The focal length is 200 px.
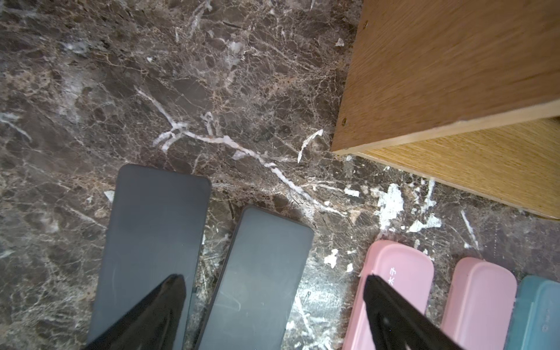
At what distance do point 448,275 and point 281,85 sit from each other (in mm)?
290

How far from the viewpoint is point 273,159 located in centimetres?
19.5

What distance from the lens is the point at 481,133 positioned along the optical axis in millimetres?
220

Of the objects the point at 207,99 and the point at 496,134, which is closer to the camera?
the point at 207,99

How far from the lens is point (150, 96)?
174mm

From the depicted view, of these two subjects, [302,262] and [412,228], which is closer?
[302,262]

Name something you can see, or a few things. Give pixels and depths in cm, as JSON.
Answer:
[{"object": "inner black case", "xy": [260, 267], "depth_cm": 16.7}]

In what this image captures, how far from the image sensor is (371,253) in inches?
8.29

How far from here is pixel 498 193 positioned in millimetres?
226

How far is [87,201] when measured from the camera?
0.165 metres

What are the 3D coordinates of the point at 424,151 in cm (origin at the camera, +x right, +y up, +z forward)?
(15.7, 2.3, 20.5)

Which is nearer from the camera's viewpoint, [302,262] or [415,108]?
[415,108]

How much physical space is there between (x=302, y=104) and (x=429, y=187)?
0.178m

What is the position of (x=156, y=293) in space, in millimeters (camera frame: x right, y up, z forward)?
(-47, -45, 79)

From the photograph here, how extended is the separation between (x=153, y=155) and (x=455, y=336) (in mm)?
369

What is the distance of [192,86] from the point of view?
0.594 feet

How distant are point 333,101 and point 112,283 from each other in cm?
24.1

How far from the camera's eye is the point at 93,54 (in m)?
0.166
